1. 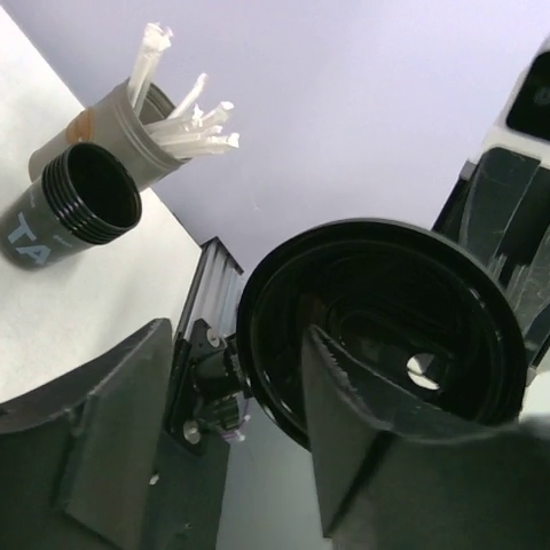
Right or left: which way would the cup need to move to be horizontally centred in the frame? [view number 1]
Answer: Right
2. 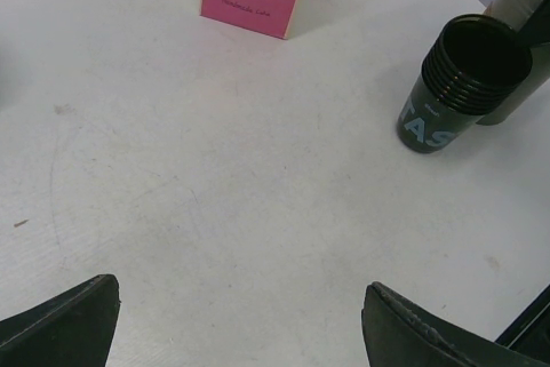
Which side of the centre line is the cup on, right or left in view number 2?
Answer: Right
